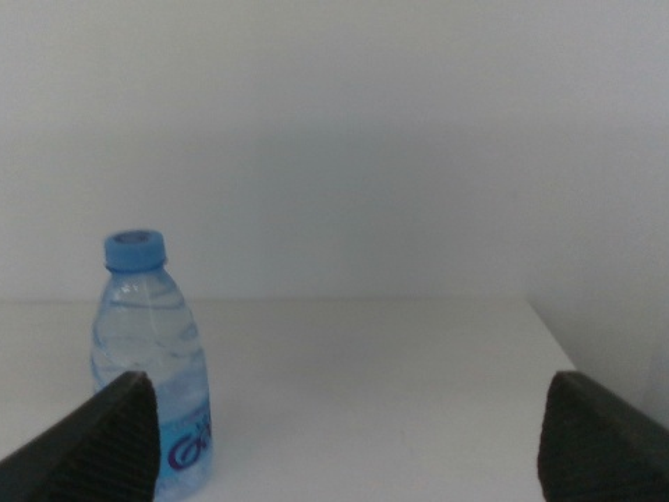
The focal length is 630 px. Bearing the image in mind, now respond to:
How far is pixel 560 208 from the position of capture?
629 millimetres

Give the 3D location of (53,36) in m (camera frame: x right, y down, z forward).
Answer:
(-0.249, -0.189, 0.552)

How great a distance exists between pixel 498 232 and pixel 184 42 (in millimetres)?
349

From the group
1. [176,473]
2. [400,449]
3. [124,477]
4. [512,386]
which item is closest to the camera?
[124,477]

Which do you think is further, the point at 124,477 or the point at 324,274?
the point at 324,274

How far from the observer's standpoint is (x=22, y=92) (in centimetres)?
56.7

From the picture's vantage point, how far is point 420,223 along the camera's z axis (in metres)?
0.629

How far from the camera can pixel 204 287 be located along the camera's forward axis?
2.116ft

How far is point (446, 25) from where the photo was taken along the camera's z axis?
22.22 inches

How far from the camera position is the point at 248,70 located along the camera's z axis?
56.9 centimetres

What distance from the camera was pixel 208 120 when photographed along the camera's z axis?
584 millimetres

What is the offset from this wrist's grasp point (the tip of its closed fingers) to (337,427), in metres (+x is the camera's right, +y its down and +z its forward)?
(0.000, 0.093, 0.332)

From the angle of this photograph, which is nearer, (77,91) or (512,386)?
(512,386)

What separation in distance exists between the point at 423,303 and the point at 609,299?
193mm

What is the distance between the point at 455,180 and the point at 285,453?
319 millimetres

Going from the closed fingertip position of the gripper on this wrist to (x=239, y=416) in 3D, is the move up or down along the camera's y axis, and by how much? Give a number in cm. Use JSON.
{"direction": "down", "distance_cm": 8.9}

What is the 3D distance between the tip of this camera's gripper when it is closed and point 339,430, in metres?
0.342

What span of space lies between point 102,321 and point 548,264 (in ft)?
1.516

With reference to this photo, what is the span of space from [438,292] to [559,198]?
0.149 m

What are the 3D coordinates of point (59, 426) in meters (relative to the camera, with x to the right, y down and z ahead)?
(-0.041, 0.026, 0.093)

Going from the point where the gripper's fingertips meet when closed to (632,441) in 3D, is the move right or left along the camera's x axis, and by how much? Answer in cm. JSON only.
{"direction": "right", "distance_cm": 3.9}

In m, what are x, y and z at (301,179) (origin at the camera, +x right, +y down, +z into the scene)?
(-0.032, -0.069, 0.608)

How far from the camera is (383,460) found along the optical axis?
0.417m

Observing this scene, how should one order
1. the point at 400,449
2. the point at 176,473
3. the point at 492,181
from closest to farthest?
1. the point at 176,473
2. the point at 400,449
3. the point at 492,181

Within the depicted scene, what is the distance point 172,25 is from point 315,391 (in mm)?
339

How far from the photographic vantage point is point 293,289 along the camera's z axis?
25.57 inches

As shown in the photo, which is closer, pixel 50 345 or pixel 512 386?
pixel 512 386
